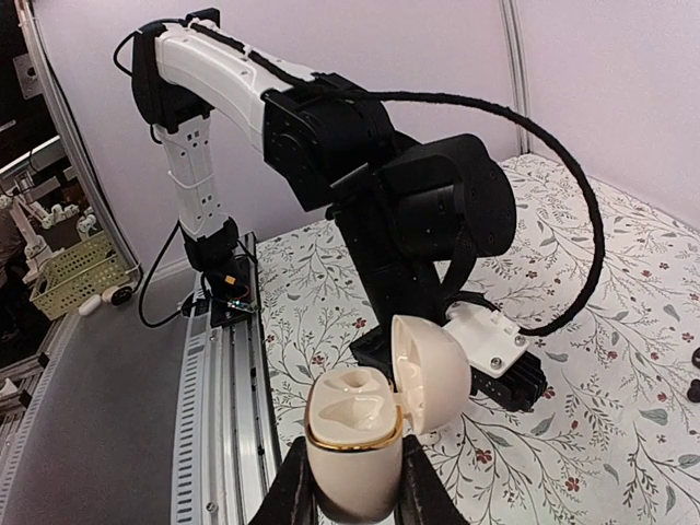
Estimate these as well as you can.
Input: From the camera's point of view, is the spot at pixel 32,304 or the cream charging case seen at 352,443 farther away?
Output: the spot at pixel 32,304
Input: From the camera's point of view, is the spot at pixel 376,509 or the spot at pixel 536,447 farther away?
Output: the spot at pixel 536,447
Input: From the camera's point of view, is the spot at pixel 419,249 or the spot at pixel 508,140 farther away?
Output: the spot at pixel 508,140
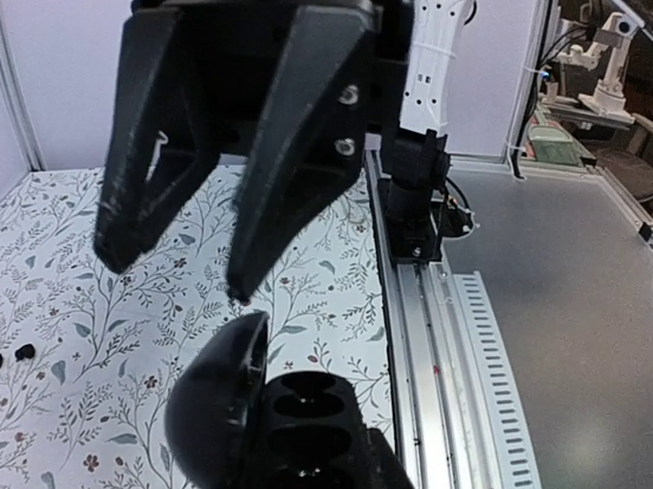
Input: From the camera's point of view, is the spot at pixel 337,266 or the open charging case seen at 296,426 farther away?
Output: the spot at pixel 337,266
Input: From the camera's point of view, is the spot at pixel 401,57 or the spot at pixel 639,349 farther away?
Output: the spot at pixel 639,349
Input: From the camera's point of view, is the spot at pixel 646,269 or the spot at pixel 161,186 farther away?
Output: the spot at pixel 646,269
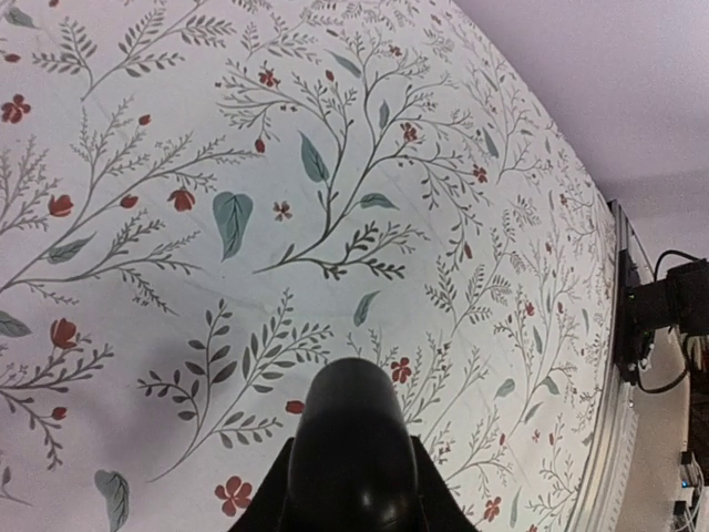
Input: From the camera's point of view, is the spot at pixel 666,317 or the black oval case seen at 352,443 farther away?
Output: the spot at pixel 666,317
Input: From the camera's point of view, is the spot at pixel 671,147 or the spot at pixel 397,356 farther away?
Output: the spot at pixel 671,147
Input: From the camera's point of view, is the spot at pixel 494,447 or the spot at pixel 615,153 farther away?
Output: the spot at pixel 615,153
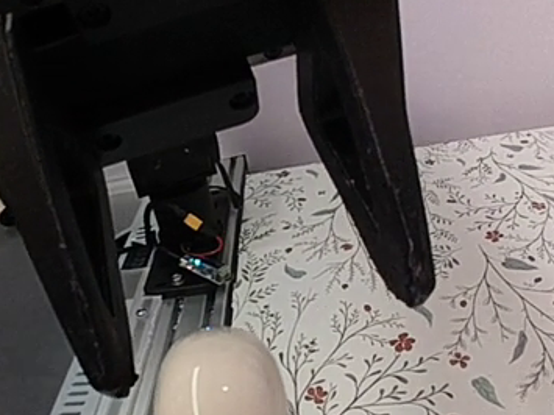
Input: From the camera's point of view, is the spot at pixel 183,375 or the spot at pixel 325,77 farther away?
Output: the spot at pixel 325,77
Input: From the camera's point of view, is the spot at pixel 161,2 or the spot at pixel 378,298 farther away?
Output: the spot at pixel 378,298
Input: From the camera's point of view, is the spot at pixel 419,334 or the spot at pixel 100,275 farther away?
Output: the spot at pixel 419,334
